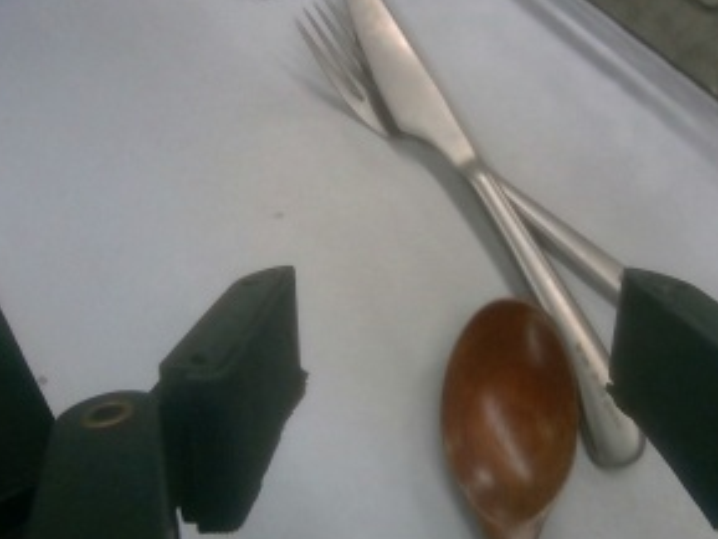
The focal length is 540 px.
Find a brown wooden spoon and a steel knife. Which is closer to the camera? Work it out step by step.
Brown wooden spoon: pixel (508, 408), depth ≈ 16.0 cm
Steel knife: pixel (416, 95), depth ≈ 20.6 cm
Depths: 16.0 < 20.6
Closer: brown wooden spoon
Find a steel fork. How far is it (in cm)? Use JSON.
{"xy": [334, 43], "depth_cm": 23.4}
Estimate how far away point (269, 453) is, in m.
0.085
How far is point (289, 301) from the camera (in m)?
0.096
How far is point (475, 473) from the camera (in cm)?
15.6
